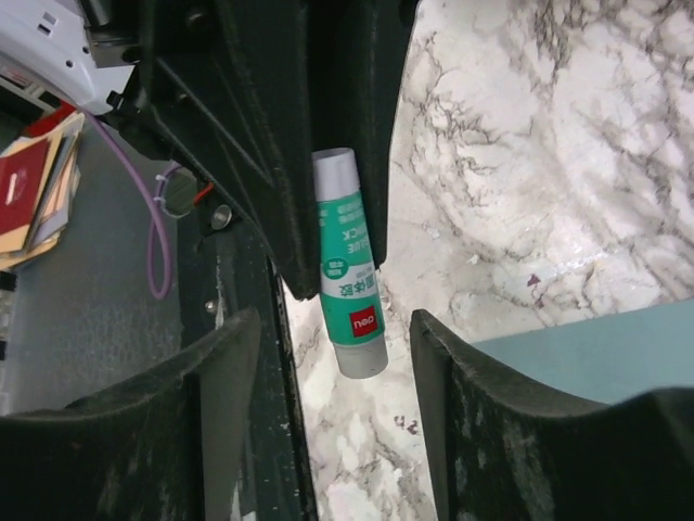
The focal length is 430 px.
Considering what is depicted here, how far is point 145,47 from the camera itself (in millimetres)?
119

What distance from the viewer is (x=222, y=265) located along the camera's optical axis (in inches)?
18.10

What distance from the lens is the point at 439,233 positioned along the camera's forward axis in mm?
347

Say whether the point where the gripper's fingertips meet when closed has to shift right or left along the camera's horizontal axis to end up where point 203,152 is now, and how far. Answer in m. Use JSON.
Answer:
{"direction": "left", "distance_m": 0.041}

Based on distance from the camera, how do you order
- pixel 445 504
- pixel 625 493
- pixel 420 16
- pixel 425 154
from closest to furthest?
1. pixel 625 493
2. pixel 445 504
3. pixel 425 154
4. pixel 420 16

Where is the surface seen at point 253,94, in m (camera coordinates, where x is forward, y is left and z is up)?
(0.102, 0.023, 0.041)

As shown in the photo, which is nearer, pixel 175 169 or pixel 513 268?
pixel 513 268

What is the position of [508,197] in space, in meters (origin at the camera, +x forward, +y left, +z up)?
(0.327, -0.122, 0.051)

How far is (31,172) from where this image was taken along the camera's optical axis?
70.7 cm

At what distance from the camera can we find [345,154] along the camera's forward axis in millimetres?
115

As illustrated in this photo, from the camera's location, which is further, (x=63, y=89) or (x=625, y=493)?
(x=63, y=89)

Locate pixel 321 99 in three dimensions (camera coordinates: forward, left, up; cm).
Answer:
(11.6, 0.8, 4.5)

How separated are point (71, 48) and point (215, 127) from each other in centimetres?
31.7

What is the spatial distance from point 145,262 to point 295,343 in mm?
268

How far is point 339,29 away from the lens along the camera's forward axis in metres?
0.11

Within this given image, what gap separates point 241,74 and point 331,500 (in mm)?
317

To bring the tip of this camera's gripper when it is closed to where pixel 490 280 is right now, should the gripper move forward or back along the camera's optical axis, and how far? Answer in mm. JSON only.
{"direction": "forward", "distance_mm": 165}

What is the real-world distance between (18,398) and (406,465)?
580mm

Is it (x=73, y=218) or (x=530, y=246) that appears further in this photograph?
(x=73, y=218)

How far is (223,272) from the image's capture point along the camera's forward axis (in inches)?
17.93

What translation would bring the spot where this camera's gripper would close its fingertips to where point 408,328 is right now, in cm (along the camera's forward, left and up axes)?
(18.7, -5.1, -3.2)

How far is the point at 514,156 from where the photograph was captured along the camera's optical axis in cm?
33.4

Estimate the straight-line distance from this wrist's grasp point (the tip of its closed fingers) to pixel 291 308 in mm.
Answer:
255

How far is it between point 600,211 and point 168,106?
0.28m

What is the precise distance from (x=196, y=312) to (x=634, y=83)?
0.44 m

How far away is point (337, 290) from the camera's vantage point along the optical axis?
0.421 feet

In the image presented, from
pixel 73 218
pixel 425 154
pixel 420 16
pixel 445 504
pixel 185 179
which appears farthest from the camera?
pixel 73 218
